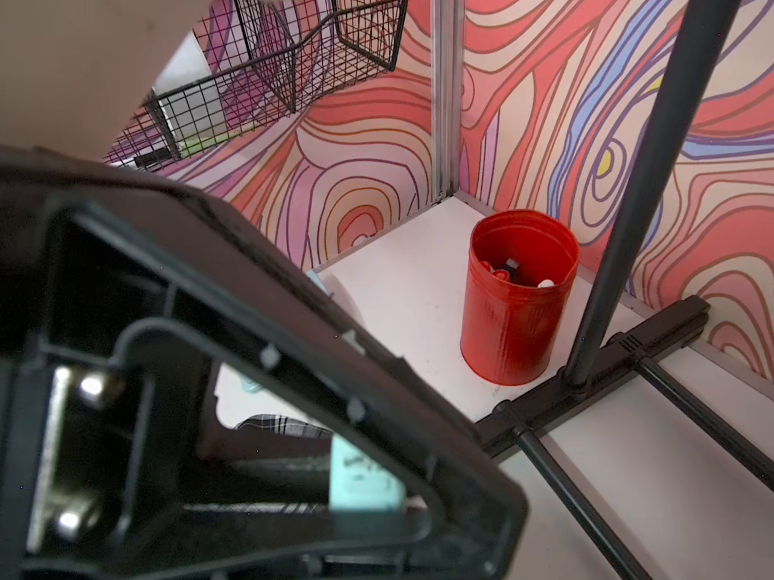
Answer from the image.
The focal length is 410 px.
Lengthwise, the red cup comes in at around 18 cm.
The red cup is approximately 9 cm in width.
